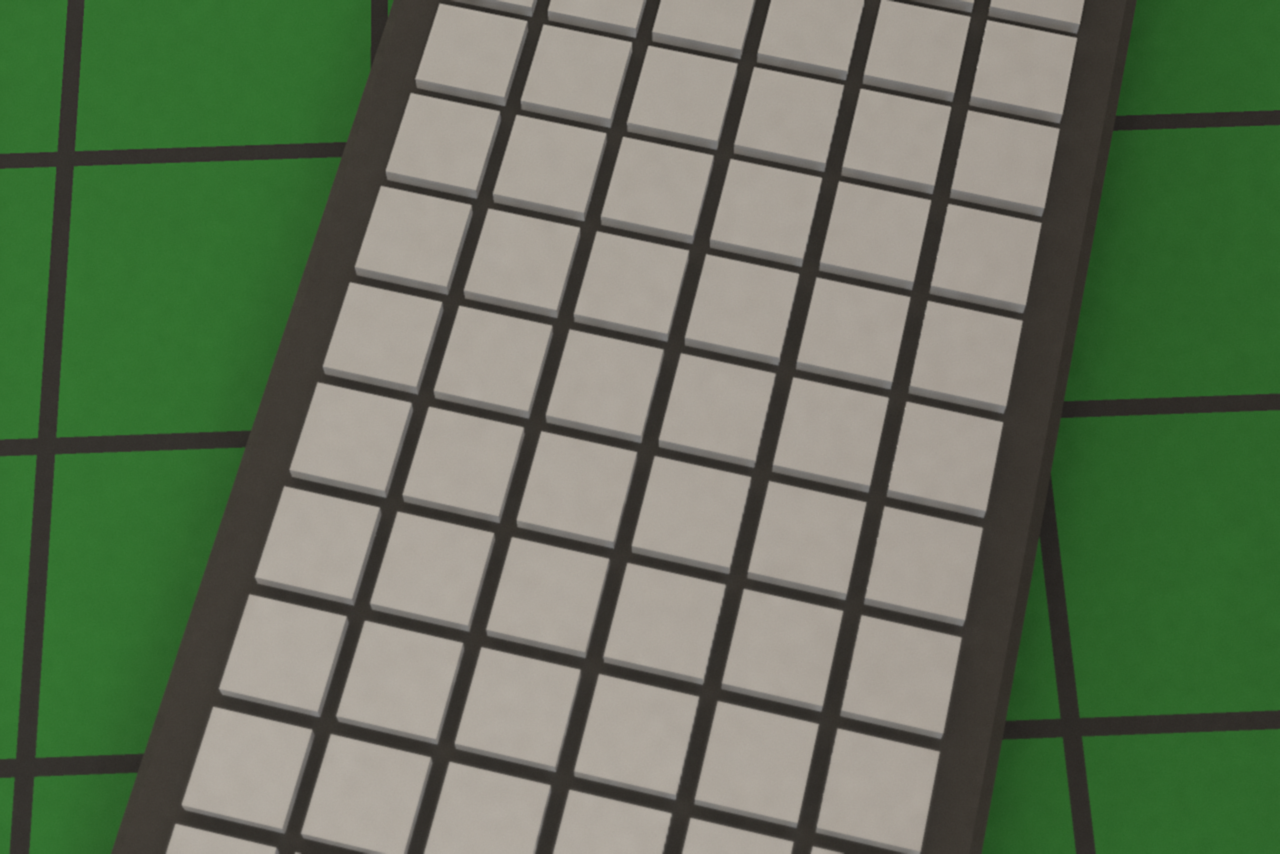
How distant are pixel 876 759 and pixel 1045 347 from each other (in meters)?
0.078

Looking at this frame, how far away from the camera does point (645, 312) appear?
39.5 centimetres

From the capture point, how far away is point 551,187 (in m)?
0.405

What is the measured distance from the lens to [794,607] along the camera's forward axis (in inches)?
14.74

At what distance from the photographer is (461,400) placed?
0.391 meters

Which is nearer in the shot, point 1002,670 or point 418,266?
point 1002,670

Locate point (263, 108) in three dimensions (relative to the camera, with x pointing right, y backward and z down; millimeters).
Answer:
(-68, -431, -58)

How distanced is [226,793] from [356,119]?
12.3 centimetres

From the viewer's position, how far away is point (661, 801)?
14.37 inches

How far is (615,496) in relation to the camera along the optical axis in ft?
1.254

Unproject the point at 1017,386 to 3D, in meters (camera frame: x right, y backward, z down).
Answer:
(0.063, -0.393, -0.007)

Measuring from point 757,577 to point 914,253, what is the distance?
6.4 cm

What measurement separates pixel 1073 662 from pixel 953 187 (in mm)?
83

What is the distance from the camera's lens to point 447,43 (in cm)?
41.7

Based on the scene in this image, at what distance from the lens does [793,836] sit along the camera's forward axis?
1.190 ft

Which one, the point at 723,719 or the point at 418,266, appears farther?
the point at 418,266

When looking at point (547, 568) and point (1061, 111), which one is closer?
point (547, 568)

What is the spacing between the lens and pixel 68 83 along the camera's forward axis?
1.421 feet

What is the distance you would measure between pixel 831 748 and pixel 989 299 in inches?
3.23

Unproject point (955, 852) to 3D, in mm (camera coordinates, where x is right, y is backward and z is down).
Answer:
(48, -362, 65)

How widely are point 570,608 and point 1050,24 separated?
13.8cm
